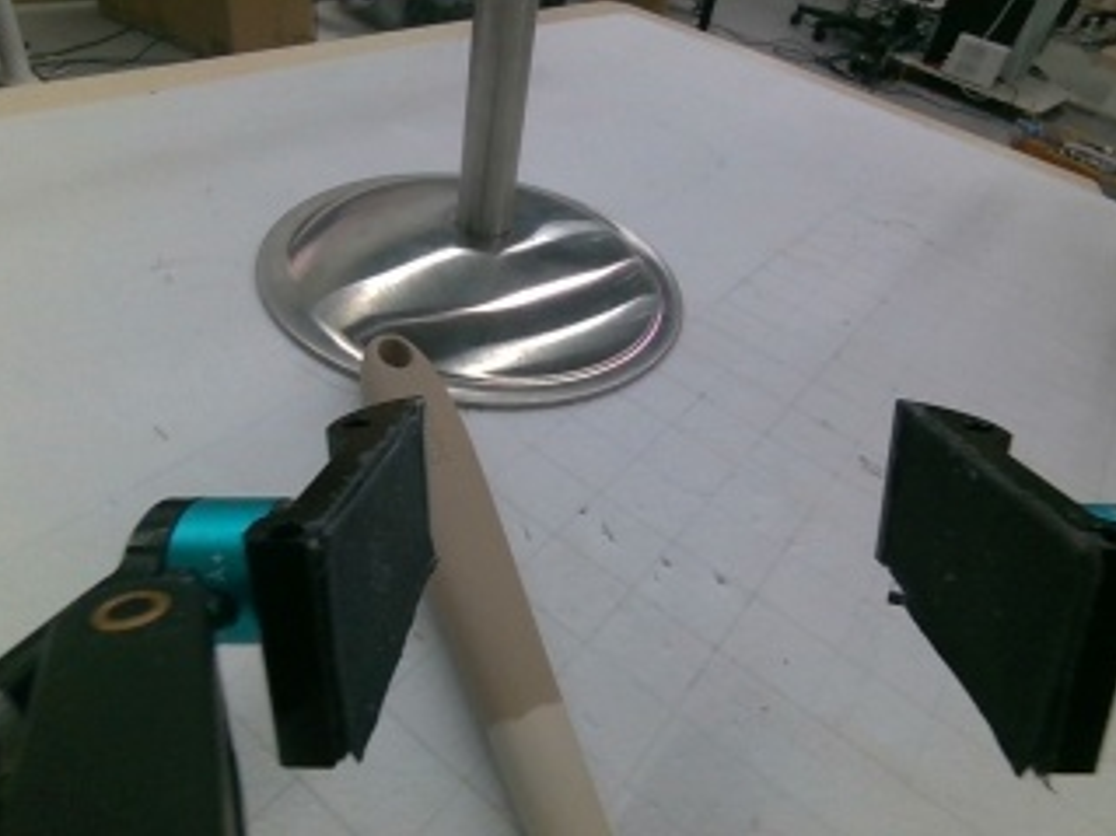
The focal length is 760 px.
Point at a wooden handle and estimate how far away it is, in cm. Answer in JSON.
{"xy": [477, 599], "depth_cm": 15.9}
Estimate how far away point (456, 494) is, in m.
0.179
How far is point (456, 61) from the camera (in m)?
0.442
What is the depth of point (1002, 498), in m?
0.079
